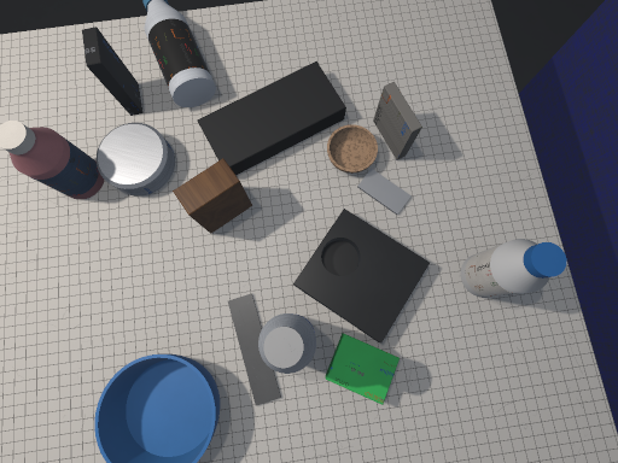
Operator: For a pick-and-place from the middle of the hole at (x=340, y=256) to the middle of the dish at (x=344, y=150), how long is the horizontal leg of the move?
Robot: 14 cm
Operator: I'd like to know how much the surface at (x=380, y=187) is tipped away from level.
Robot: 0°
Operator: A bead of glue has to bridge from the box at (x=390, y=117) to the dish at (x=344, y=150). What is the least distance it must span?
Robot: 2 cm
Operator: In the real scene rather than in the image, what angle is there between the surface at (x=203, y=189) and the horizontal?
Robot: 0°
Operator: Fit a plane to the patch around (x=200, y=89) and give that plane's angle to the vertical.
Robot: 0°
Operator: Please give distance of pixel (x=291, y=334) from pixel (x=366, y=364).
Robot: 16 cm
